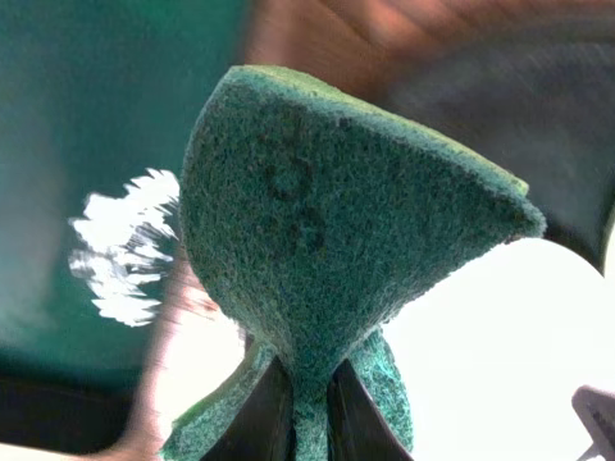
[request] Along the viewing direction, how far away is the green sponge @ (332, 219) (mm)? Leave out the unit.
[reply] 78
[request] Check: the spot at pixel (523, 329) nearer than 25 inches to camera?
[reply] Yes
